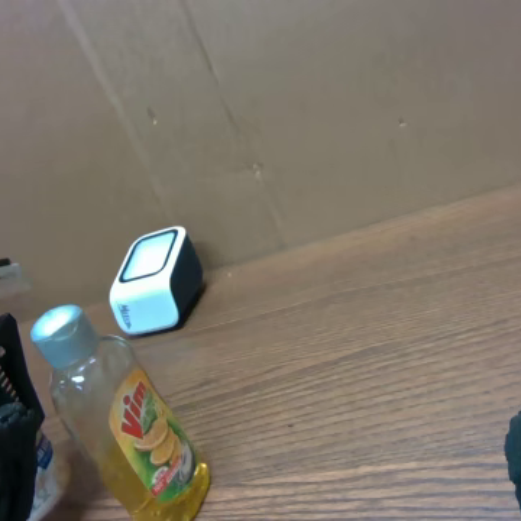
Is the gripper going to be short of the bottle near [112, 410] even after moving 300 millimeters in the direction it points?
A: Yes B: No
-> B
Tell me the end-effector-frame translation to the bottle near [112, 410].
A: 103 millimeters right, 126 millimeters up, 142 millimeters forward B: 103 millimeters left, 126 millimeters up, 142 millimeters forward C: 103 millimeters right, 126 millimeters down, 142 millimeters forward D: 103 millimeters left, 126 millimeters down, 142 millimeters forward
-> D
